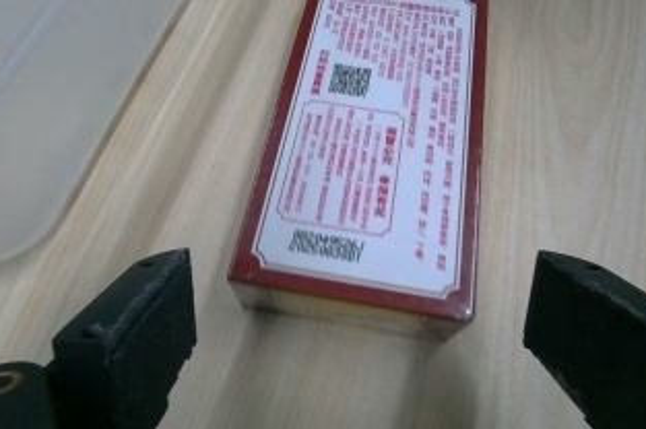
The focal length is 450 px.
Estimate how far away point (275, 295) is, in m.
0.114
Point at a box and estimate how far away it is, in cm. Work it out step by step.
Pixel: (356, 250)
Edge pixels: (260, 159), (480, 169)
Span in pixels = sqrt((480 - 260)^2 + (169 - 159)^2) = 220 px
Physical span ≈ 5.8 cm
Distance = focal length * physical span / span in pixels = 450 * 5.8 / 220 = 11.9 cm
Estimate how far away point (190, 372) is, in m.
0.121
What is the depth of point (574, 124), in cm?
15.9
